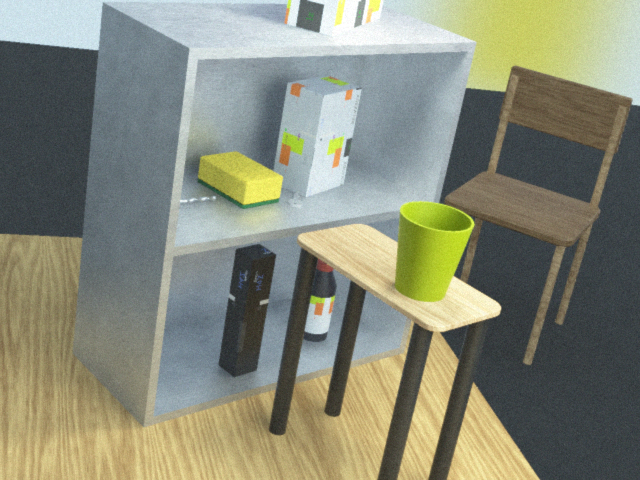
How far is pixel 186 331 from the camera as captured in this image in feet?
5.368

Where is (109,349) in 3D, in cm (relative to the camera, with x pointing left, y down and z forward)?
(29.6, 15.4, 145.3)

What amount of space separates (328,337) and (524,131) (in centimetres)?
450.2

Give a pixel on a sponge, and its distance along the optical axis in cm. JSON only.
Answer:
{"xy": [240, 179], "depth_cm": 145.2}

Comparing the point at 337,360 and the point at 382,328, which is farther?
the point at 382,328

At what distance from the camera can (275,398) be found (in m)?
1.427

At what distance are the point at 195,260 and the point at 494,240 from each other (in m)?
2.882

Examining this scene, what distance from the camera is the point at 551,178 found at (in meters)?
5.255

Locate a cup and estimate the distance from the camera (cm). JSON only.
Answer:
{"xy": [429, 248], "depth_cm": 119.4}

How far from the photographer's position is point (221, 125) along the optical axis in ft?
5.066

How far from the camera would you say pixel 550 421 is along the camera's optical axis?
3.099 metres

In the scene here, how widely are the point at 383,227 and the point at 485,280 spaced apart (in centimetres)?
233.1

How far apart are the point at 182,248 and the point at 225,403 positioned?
0.288 metres

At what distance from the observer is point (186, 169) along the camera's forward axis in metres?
1.537

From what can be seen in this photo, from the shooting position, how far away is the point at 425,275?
1213 mm

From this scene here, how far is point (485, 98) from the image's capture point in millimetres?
6518

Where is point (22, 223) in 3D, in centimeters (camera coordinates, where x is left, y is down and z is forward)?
(107.4, -6.0, 372.5)

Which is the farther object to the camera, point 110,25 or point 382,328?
point 382,328

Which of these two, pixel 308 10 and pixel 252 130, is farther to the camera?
pixel 252 130
